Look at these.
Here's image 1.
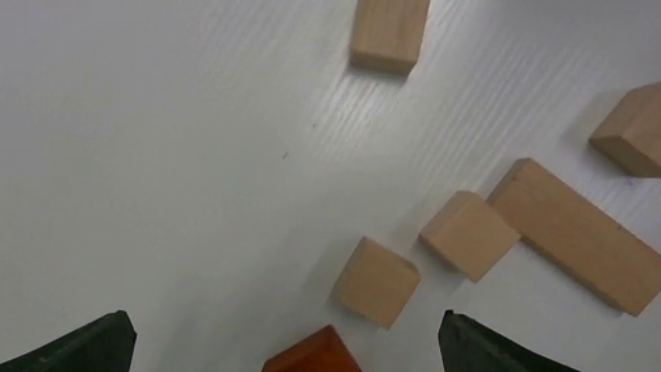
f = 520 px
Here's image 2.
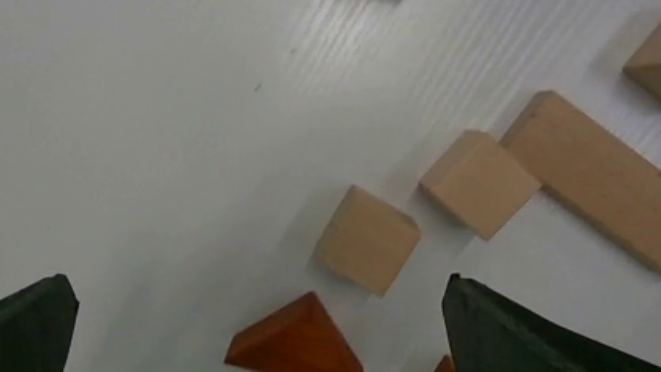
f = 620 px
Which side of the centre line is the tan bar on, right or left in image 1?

right

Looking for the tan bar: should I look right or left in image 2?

right

